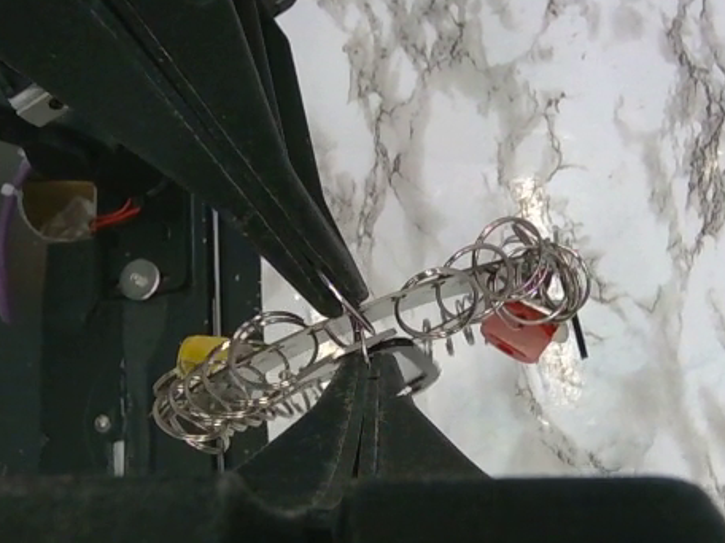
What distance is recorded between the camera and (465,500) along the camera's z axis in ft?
0.107

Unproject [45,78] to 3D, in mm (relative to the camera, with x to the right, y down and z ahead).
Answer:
(-54, -33, 109)

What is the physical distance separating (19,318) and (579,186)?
40.6 centimetres

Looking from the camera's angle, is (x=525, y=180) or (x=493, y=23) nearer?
(x=525, y=180)

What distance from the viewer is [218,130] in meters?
0.123

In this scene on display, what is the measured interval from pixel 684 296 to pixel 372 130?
23.4cm

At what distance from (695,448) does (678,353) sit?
0.056m

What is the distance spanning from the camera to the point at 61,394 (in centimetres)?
44.1

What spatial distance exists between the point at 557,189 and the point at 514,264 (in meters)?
0.261

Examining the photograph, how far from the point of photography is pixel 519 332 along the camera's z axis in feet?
0.575

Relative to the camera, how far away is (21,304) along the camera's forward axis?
46.6cm

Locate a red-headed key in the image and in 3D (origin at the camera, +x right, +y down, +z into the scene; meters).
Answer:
(515, 332), at (0.044, 0.017, 0.175)

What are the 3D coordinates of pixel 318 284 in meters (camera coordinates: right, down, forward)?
(-0.010, 0.003, 0.146)

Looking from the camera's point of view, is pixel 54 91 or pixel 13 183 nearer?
pixel 54 91

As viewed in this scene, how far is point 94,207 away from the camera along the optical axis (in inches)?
18.60

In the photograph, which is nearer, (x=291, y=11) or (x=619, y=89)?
(x=619, y=89)

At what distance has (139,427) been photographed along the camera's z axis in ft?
1.389

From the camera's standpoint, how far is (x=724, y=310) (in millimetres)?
366
